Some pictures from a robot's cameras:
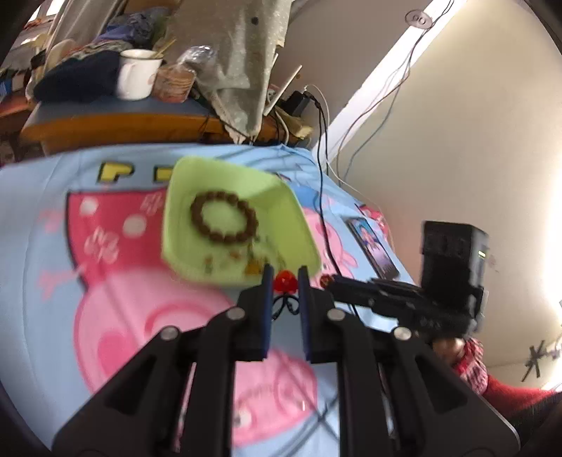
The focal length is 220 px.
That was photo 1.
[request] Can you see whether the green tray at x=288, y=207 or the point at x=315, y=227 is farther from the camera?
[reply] the point at x=315, y=227
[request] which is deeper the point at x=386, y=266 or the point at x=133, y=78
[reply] the point at x=386, y=266
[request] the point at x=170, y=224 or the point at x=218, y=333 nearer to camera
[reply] the point at x=218, y=333
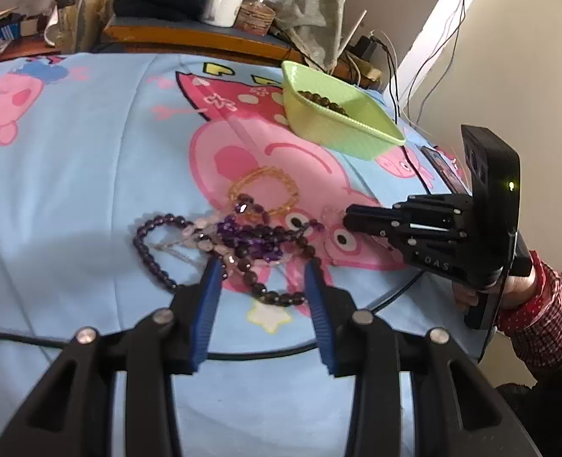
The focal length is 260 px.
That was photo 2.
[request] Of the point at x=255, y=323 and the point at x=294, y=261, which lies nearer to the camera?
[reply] the point at x=255, y=323
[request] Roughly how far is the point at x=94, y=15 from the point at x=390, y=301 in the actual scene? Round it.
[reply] approx. 48 in
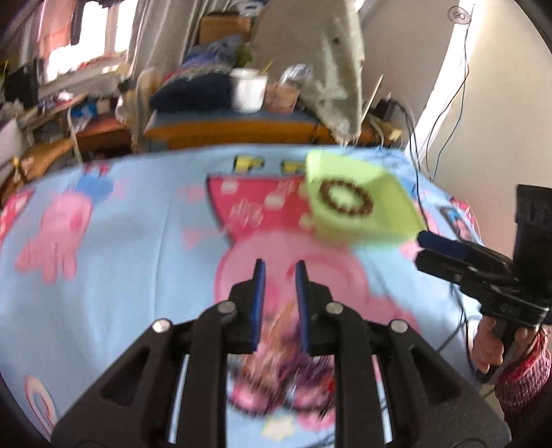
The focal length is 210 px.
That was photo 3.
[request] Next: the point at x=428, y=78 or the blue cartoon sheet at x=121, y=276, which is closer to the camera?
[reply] the blue cartoon sheet at x=121, y=276
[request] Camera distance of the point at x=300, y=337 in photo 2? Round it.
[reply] approx. 6 in
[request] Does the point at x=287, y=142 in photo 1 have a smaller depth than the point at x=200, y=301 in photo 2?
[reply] no
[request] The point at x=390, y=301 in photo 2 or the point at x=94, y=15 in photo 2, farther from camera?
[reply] the point at x=94, y=15 in photo 2
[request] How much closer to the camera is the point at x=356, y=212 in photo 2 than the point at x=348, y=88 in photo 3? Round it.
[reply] 6 in
